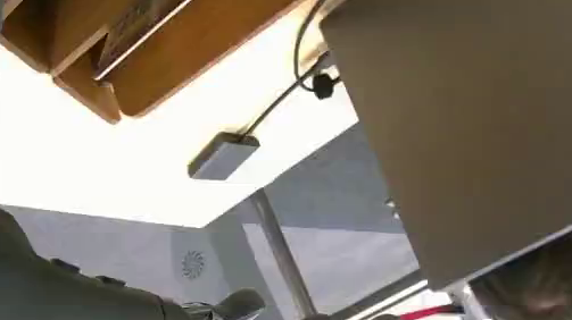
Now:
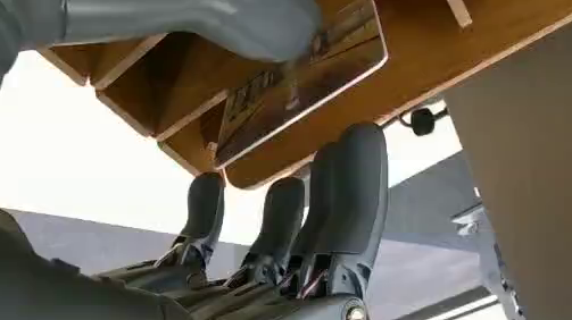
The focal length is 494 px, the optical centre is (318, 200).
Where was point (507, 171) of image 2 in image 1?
[386, 112]
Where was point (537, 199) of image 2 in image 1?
[410, 131]
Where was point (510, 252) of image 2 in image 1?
[390, 178]
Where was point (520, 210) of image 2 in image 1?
[397, 142]
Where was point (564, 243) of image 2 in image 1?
[432, 164]
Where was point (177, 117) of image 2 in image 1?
[67, 53]
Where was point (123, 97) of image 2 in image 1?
[15, 36]
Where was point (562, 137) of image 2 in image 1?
[427, 77]
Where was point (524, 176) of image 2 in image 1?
[399, 113]
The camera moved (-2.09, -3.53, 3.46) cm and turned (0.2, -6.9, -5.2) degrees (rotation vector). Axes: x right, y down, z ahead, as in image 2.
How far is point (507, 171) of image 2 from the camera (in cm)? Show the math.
Same point in image 1: (386, 112)
Lens distortion: small
With the camera's turn undone = (386, 112) rotated by (-0.2, 6.9, 5.2) degrees = (456, 121)
Parallax in x = 456 - 507 = -51 px
Pixels from centre = 456 - 318 = 138 px
Depth = (focal length × move right - pixels from centre × move ahead) / parallax = (494 × (-2.09) - 138 × 3.46) / (-51) = (-1032.46 - 477.48) / (-51) = -1509.94 / (-51) = 29.6 cm
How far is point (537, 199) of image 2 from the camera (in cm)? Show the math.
Same point in image 1: (410, 131)
Lens distortion: small
With the camera's turn undone = (410, 131) rotated by (-0.2, 6.9, 5.2) degrees = (479, 142)
Parallax in x = 479 - 537 = -58 px
Pixels from centre = 479 - 318 = 161 px
Depth = (focal length × move right - pixels from centre × move ahead) / parallax = (494 × (-2.09) - 161 × 3.46) / (-58) = (-1032.46 - 557.06) / (-58) = -1589.52 / (-58) = 27.4 cm
